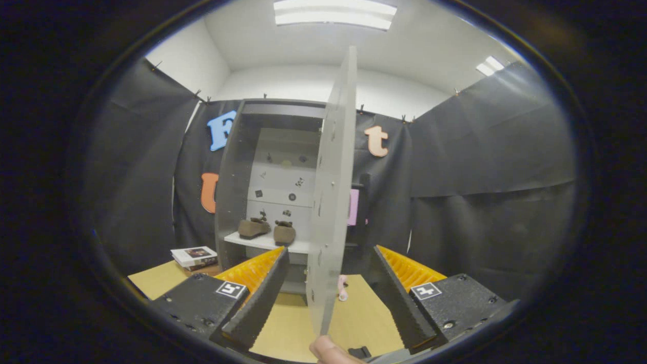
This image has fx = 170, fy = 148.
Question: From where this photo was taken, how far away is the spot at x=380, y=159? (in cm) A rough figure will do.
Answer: 116

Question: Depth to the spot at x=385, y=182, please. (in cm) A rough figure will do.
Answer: 114

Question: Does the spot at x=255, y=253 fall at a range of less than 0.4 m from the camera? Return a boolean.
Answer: False

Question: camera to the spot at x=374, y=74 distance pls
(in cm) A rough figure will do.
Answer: 168

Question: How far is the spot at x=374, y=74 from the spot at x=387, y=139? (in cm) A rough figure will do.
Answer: 140

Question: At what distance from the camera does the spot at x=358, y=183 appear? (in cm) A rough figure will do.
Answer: 112

